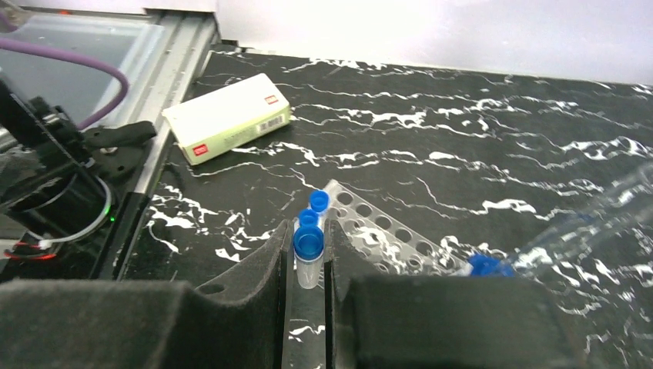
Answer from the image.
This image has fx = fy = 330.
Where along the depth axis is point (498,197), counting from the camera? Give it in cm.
33.3
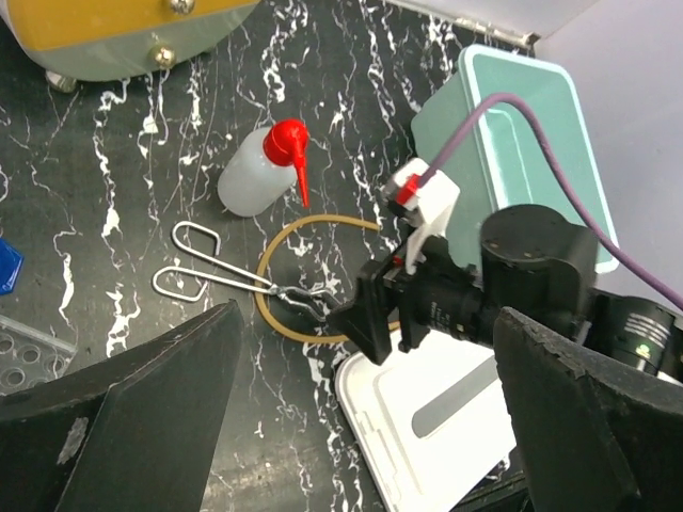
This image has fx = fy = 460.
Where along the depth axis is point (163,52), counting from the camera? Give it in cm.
44.0
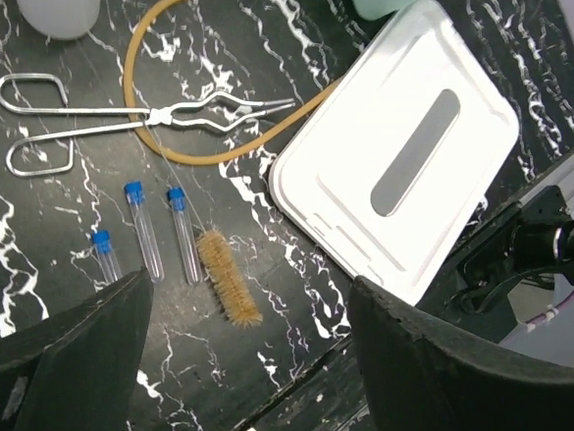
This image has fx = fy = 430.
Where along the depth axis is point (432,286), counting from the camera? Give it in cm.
48.3
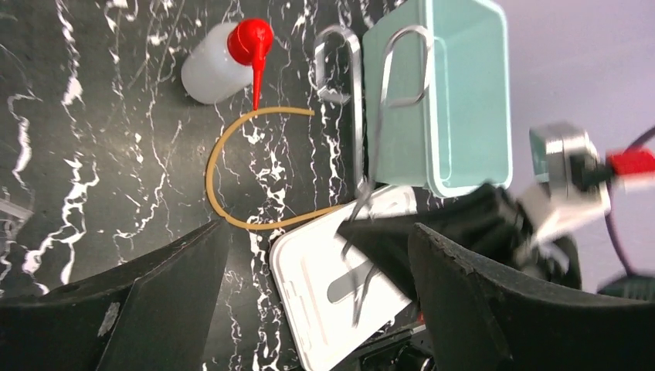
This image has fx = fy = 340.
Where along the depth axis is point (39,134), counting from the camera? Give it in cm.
30.2
